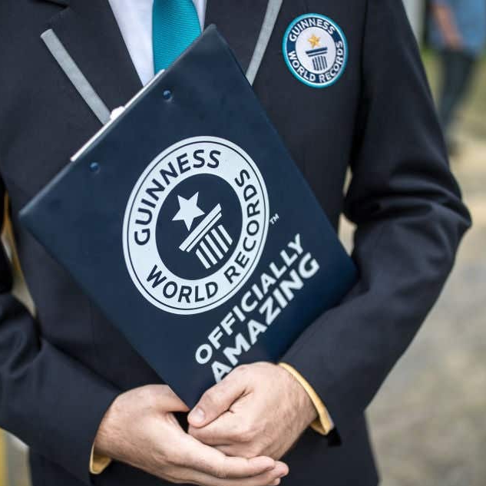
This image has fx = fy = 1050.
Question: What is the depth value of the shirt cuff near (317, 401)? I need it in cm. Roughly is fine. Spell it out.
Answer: ninety-five centimetres

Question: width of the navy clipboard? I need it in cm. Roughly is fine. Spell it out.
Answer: twenty-four centimetres

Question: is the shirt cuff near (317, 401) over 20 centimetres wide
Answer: no

